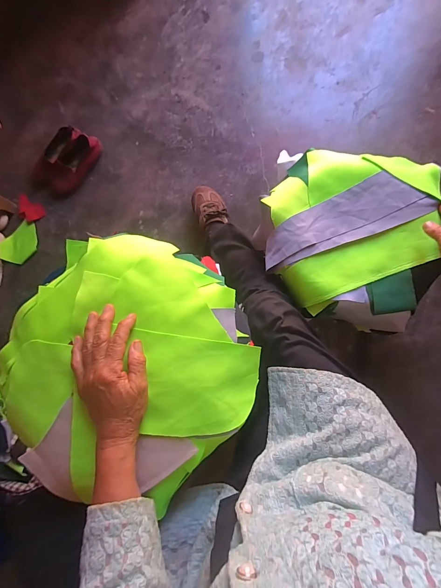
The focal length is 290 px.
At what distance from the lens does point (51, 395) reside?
1.280 ft

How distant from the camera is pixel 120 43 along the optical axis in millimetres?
1018

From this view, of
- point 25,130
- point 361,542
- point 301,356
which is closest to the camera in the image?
point 361,542

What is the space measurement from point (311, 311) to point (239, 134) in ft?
2.22

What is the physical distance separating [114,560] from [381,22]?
1423mm

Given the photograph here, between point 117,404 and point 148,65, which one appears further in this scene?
point 148,65

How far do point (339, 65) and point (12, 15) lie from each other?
106.8cm

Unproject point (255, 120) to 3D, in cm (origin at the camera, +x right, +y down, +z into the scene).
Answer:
(11.3, -55.8, 94.1)

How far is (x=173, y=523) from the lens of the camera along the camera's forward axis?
42.0 centimetres

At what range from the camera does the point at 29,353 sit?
400 mm

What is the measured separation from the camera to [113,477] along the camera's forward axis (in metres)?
0.32

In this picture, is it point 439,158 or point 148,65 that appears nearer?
point 439,158

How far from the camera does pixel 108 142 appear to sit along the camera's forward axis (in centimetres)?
97.4

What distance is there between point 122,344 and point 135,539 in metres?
0.20

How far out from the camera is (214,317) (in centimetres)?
39.8

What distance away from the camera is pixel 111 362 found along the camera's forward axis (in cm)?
34.8

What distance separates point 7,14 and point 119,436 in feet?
4.43

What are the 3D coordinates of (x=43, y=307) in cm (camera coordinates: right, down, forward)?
(-25.2, 1.9, 41.4)

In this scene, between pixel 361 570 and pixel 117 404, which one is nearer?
pixel 361 570

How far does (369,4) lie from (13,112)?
3.960 ft

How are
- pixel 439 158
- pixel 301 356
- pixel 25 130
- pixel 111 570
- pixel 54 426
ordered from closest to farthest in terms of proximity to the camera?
pixel 111 570
pixel 54 426
pixel 301 356
pixel 439 158
pixel 25 130

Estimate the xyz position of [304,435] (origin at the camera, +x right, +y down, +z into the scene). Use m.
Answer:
(0.121, 0.204, 0.422)

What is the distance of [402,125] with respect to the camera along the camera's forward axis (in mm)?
889
